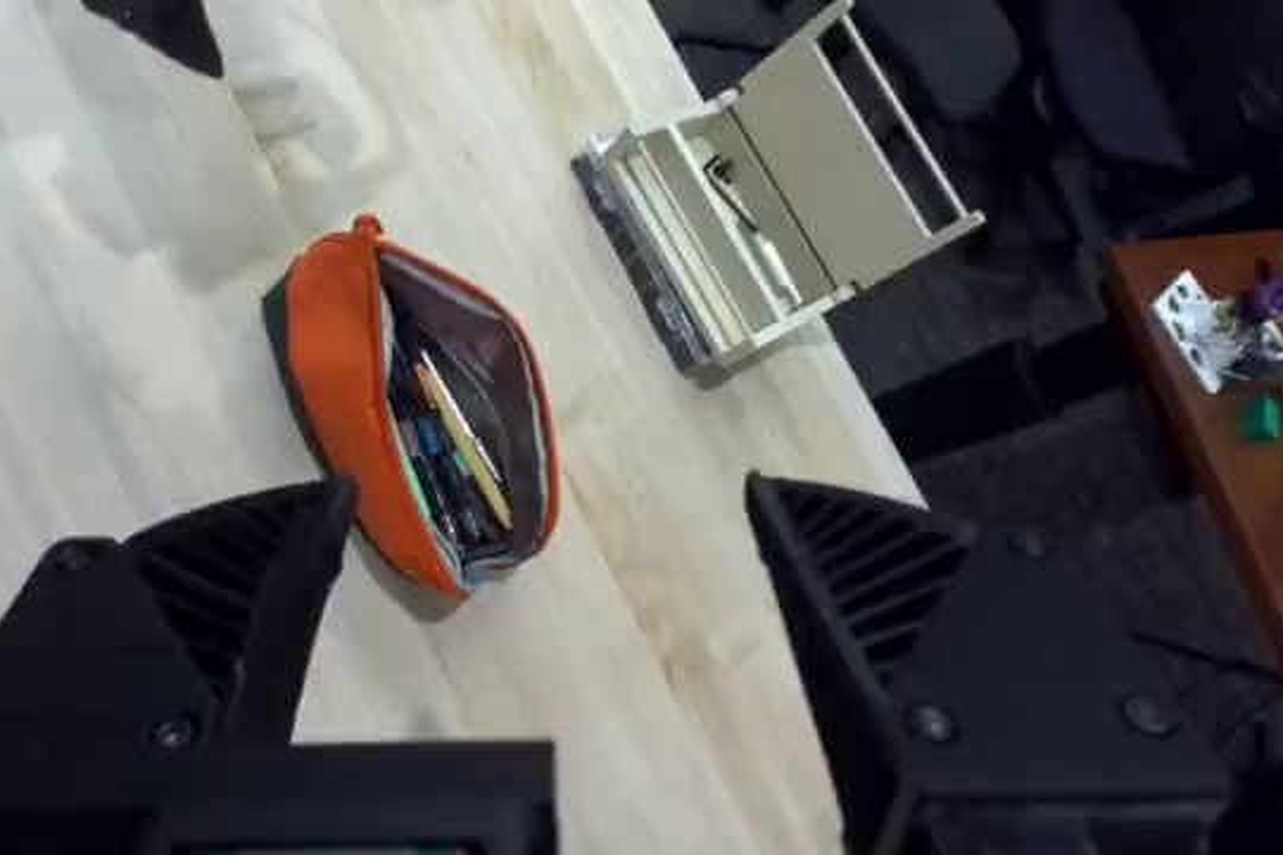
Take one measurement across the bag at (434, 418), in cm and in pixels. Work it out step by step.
Physical size ≈ 21.8 cm
Opposite edges: (322, 238), (523, 561)
Apparent size = √((523 - 322)² + (561 - 238)²) = 380 px
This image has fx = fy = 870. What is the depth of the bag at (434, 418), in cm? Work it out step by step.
Distance = focal length × physical size / apparent size = 870 × 21.8 / 380 = 49.9 cm
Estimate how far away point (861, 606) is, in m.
0.14
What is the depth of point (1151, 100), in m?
2.25
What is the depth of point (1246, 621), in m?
2.47
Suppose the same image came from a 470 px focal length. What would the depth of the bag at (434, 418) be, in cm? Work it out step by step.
Distance = focal length × physical size / apparent size = 470 × 21.8 / 380 = 27.0 cm
